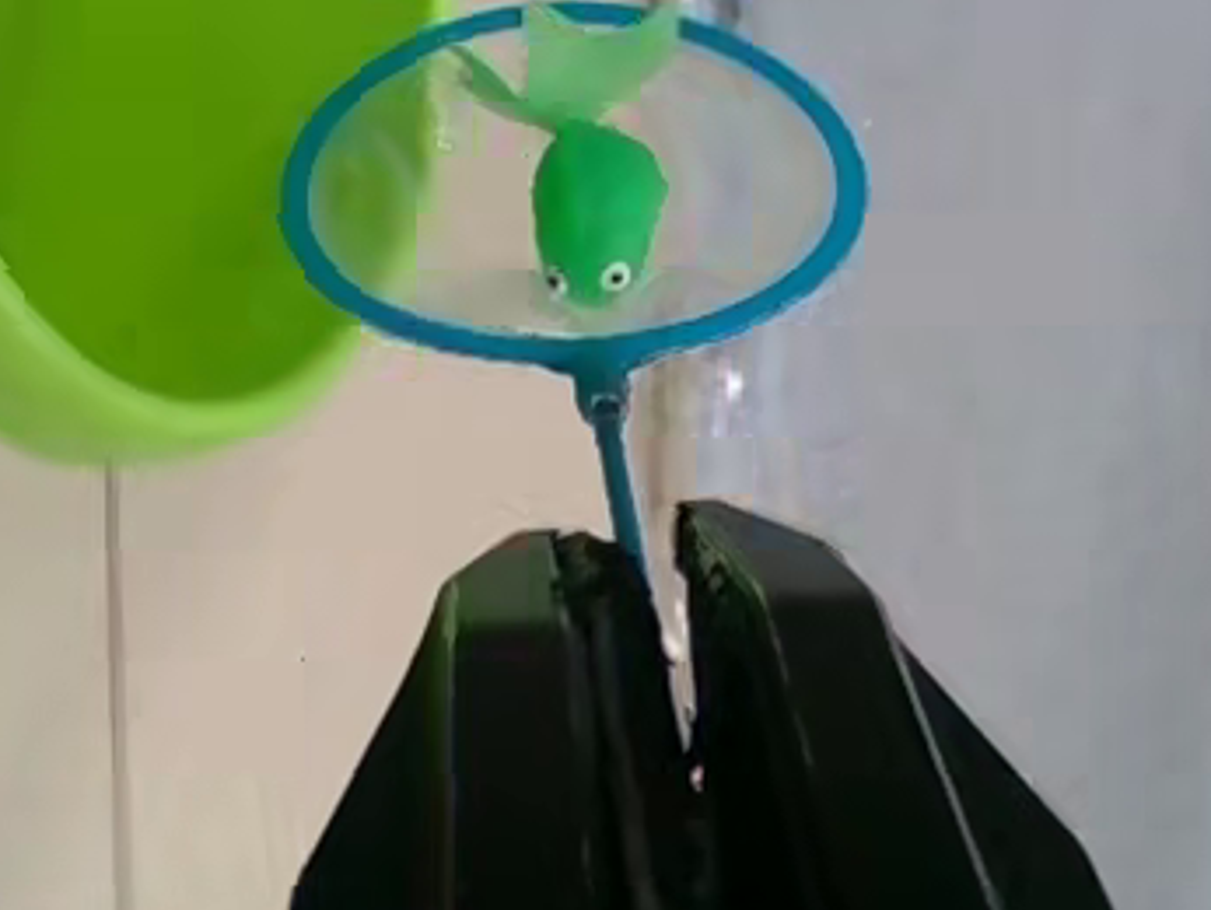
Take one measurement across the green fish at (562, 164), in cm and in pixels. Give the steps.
True span ≈ 3.7 cm
Edge pixels: (559, 295), (567, 18)
Span in the image = √((567 − 559)² + (295 − 18)²) = 277 px
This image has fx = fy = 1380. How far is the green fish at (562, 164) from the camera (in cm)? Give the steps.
Distance from the camera = focal length × true span ÷ span in the image = 1380 × 3.7 ÷ 277 = 18.4 cm
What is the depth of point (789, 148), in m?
0.19
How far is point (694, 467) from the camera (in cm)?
61.2
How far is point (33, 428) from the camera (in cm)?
17.5
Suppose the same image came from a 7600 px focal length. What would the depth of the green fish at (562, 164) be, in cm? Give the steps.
Distance from the camera = focal length × true span ÷ span in the image = 7600 × 3.7 ÷ 277 = 101.5 cm
